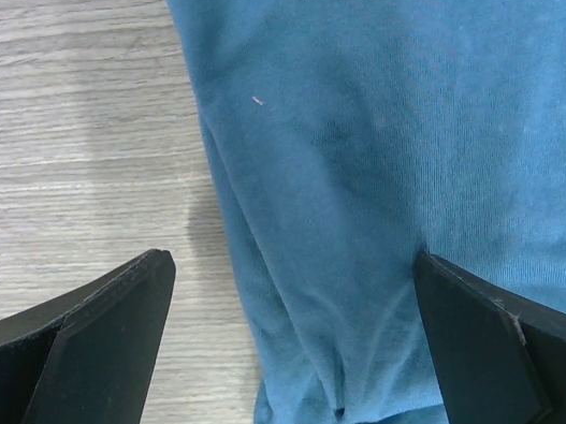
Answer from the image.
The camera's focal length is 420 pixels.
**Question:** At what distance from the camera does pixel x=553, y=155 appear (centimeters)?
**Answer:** 12.9 cm

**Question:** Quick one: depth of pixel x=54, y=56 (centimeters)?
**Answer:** 15.5 cm

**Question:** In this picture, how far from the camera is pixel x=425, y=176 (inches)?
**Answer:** 5.2 in

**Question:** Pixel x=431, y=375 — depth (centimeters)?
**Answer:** 14.5 cm

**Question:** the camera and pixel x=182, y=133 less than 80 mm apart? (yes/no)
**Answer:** no

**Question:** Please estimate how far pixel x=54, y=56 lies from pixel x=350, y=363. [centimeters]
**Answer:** 15.3 cm

